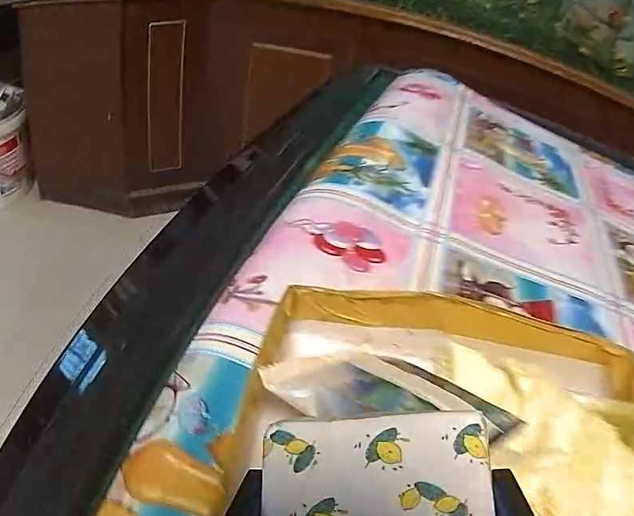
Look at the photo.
The real-world distance between the fluffy yellow cloth at <610, 467> and the wooden cabinet at <123, 95> is approximately 145.1 centimeters.
Between the wooden cabinet at <123, 95> and the yellow box at <450, 317>, the one lying at greater depth is the wooden cabinet.
From the viewpoint of this photo, the fluffy yellow cloth at <610, 467> is 14.4 centimeters away.
The flat packet at <354, 380> has a depth from the camera of 18.1 centimeters.
